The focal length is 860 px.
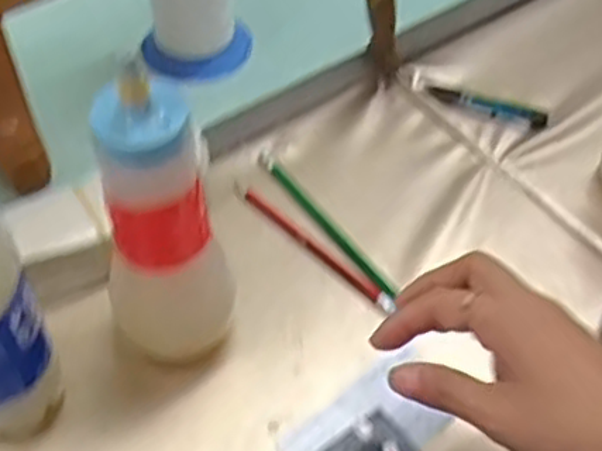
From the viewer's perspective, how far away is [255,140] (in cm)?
62.4

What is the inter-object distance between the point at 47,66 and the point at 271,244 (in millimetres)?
263

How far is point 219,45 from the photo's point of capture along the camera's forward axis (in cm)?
63.5

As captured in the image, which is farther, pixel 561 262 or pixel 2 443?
pixel 561 262

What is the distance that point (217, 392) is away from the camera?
1.630 feet

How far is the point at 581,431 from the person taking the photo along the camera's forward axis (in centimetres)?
34.4

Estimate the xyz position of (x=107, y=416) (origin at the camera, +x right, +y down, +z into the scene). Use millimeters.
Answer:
(-109, 107, 488)

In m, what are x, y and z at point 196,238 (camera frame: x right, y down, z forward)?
(-0.054, 0.007, 0.448)

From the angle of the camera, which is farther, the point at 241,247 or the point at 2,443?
the point at 241,247

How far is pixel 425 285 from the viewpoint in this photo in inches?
16.75

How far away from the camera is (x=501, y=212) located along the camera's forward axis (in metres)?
0.588

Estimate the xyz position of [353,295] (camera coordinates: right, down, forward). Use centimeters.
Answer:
(3.3, 4.4, 53.9)

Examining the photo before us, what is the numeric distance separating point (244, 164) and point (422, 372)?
25.9 cm

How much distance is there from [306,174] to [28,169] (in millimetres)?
183

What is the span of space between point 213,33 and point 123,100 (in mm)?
254

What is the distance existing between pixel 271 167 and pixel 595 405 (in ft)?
1.044

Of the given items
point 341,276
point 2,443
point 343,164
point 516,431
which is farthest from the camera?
point 343,164

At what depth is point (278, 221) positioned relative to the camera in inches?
22.73

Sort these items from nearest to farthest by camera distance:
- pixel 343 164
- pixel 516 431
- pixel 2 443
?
pixel 516 431
pixel 2 443
pixel 343 164

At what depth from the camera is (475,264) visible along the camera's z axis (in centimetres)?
41.4

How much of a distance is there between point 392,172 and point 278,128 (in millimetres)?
91

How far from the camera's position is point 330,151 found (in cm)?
61.9

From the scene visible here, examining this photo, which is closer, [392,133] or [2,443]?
[2,443]
